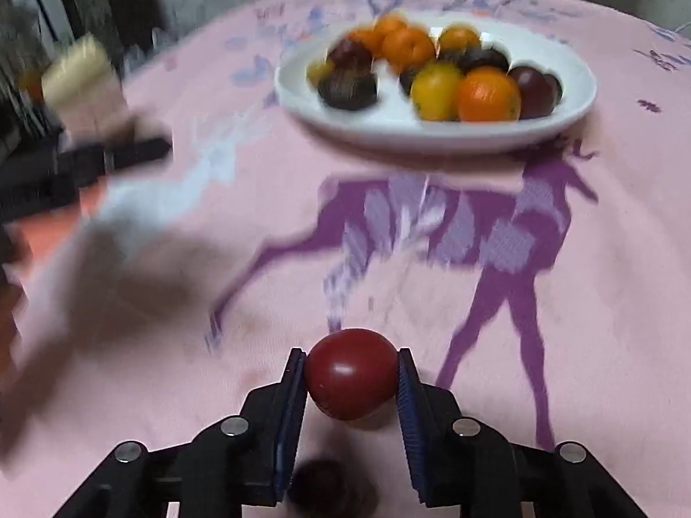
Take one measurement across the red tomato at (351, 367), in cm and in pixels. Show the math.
Physical size ≈ 3.1 cm
Opposite edges: (351, 328), (351, 422)
Size in pixels = 422 - 328 = 94 px
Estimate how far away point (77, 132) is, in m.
0.276
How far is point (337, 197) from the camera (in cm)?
20.2
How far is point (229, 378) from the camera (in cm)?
14.8
